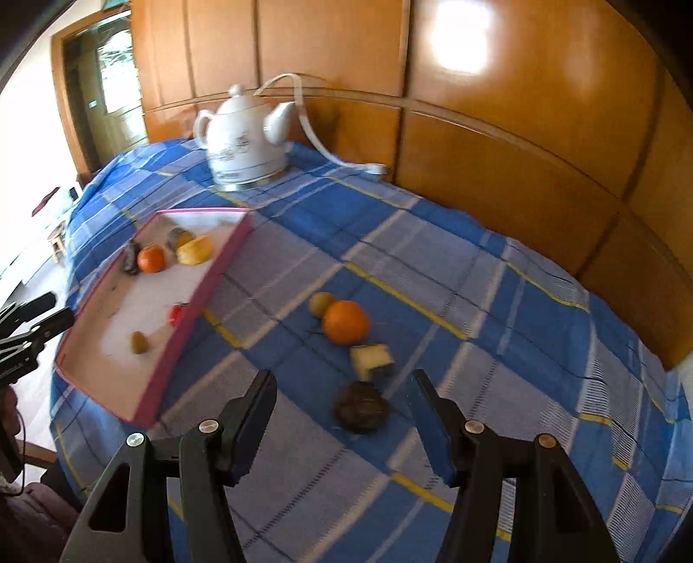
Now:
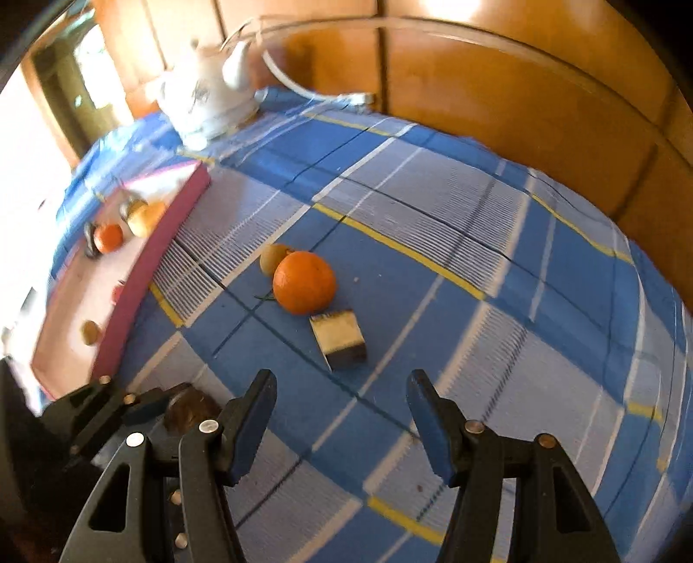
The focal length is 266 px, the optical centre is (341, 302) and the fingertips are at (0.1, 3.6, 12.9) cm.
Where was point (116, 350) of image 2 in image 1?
[173, 362]
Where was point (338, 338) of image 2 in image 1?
[374, 362]
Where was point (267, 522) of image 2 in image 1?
[317, 498]
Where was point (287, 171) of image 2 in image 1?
[320, 230]
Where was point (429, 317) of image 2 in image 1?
[428, 351]
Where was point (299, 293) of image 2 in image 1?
[347, 330]
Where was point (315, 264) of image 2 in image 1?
[357, 310]
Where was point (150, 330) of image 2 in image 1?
[206, 348]
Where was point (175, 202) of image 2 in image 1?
[229, 243]
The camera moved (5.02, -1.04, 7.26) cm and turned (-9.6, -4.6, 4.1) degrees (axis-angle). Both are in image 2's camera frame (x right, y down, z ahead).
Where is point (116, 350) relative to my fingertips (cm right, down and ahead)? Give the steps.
Same point in image 1: (173, 362)
Lens distortion: too large to triangulate
Depth ≈ 16.5 cm
Right of the camera ≈ -19.2 cm
Down from the camera ≈ 4.1 cm
Offset = (right, down, depth) - fingertips = (-19.2, 4.1, 16.5) - (0.1, 3.6, 12.9) = (-19.3, 0.5, 3.6) cm
Is that point where the fingertips would close? no
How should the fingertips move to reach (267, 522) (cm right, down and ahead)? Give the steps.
Same point in image 1: (317, 498)
Lens distortion: too large to triangulate
Depth ≈ 11.6 cm
Right of the camera ≈ -4.5 cm
Down from the camera ≈ 13.4 cm
Offset = (right, down, depth) - fingertips = (-4.5, 13.4, 11.6) - (0.1, 3.6, 12.9) = (-4.6, 9.8, -1.3) cm
Is that point where the fingertips would close? no
